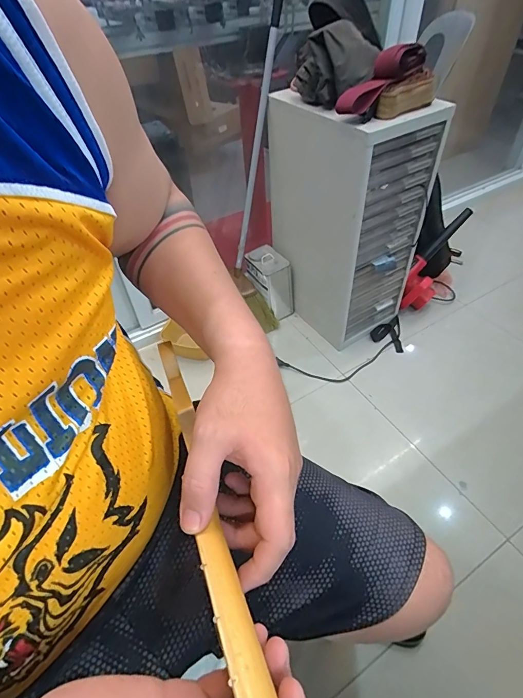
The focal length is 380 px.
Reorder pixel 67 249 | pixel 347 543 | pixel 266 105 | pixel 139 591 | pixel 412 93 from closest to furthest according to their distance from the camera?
pixel 67 249, pixel 139 591, pixel 347 543, pixel 412 93, pixel 266 105

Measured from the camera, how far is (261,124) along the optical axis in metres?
1.124

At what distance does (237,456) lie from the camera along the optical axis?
0.894 feet

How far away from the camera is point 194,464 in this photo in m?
0.259

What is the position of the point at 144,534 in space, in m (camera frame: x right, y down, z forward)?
(-0.103, 0.164, 0.333)

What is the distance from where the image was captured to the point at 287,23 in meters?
1.394

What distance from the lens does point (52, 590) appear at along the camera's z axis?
25.9 cm

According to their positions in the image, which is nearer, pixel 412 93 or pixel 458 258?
pixel 412 93

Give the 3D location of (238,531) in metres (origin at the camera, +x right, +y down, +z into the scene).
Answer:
(-0.018, 0.141, 0.293)

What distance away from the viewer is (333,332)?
4.326 feet

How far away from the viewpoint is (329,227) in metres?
1.068

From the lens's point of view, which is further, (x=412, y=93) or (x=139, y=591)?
(x=412, y=93)

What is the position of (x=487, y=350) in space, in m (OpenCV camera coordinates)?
(0.775, 0.006, 1.295)

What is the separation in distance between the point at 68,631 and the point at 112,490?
10.8cm

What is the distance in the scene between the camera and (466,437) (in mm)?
1077

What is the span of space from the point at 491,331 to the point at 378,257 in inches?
22.38

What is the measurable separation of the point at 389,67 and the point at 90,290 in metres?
0.966

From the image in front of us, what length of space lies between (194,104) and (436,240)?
1.650 metres

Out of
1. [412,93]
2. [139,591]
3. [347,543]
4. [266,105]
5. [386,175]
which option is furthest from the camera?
[266,105]

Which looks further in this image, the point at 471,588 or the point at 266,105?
the point at 266,105

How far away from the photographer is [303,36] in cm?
150.5

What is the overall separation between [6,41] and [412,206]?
42.34 inches

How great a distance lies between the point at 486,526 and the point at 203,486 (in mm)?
959
